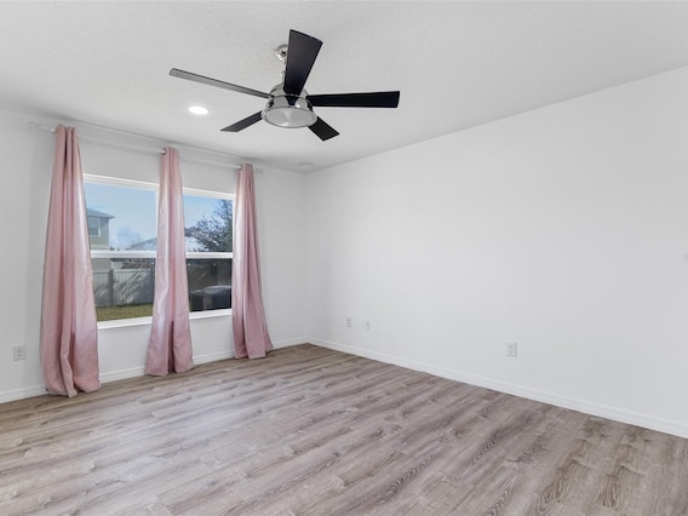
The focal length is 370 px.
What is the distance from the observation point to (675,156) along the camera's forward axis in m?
2.63

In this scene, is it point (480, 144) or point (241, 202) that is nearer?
point (480, 144)

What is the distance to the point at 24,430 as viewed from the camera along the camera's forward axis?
2.64 m

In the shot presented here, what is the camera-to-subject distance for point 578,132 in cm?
304

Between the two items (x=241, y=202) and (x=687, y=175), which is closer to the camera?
(x=687, y=175)

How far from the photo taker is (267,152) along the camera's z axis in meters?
4.51

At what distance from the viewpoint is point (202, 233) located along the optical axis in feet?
15.3

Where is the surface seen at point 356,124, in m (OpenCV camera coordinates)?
(0.12, -1.32, 3.59)

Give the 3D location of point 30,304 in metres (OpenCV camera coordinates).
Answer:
(-2.88, 0.43, 3.32)

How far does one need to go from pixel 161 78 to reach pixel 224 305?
9.56 ft

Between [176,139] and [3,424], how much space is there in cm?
298

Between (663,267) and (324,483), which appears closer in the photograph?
(324,483)

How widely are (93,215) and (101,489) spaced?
2.81 metres

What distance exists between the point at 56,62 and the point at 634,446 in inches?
182

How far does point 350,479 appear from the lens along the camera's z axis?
6.79 feet

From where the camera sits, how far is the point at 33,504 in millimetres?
1834

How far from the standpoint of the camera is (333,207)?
17.1ft

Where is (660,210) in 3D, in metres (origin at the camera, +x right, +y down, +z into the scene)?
(2.29, -0.35, 2.68)

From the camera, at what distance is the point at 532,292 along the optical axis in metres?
3.29

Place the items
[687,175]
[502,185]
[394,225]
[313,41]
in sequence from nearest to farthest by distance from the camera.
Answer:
[313,41] < [687,175] < [502,185] < [394,225]

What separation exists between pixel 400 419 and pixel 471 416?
580mm

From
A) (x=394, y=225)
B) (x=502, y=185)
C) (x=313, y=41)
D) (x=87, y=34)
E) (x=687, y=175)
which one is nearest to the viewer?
(x=313, y=41)

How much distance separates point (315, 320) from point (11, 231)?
3.60 meters
